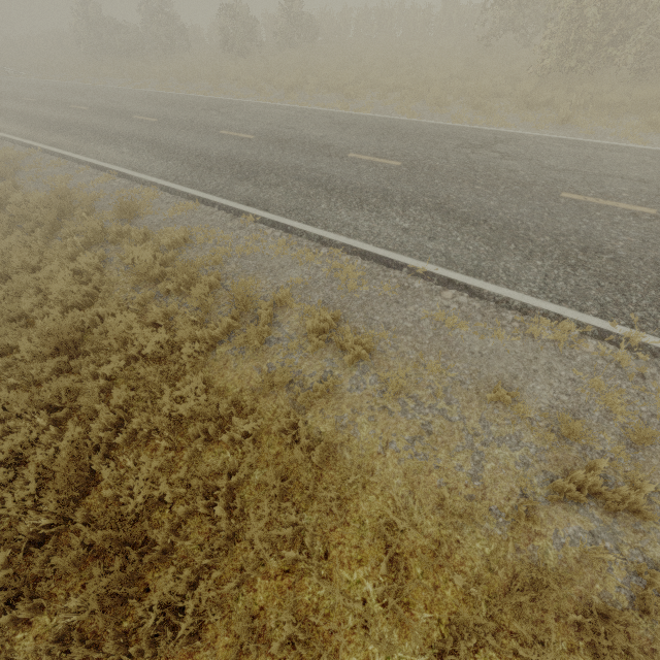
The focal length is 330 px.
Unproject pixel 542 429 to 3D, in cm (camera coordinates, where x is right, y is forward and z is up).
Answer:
(291, 450, -136)

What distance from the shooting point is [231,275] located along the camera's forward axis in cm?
735

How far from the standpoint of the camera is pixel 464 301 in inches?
242

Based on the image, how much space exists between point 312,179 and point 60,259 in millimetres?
6706

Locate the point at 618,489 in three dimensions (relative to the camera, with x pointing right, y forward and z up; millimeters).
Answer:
(3269, 3742, -1807)

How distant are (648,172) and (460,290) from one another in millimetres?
6159

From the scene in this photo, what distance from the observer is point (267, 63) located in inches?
763

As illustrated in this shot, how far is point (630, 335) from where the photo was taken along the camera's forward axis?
5.07m

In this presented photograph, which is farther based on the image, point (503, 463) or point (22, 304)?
point (22, 304)

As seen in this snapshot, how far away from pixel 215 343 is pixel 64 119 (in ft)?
59.5

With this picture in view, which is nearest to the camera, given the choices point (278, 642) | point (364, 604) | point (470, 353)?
point (278, 642)

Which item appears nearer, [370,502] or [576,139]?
[370,502]

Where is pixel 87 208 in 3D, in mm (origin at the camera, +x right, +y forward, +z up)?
(-7124, 9680, 3554)

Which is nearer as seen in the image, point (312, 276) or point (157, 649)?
point (157, 649)

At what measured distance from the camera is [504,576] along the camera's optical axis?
366 centimetres

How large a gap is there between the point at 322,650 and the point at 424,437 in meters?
2.56

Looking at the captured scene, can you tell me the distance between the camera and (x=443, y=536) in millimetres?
3967

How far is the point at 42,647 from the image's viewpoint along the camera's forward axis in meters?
3.47

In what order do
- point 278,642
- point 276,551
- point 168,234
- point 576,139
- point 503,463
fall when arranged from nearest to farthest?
point 278,642 < point 276,551 < point 503,463 < point 168,234 < point 576,139

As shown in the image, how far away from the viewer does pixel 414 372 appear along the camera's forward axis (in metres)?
5.28

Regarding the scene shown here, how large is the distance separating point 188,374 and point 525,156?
10.1 metres

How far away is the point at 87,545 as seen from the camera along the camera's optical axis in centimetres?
429

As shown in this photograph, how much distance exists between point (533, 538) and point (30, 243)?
473 inches
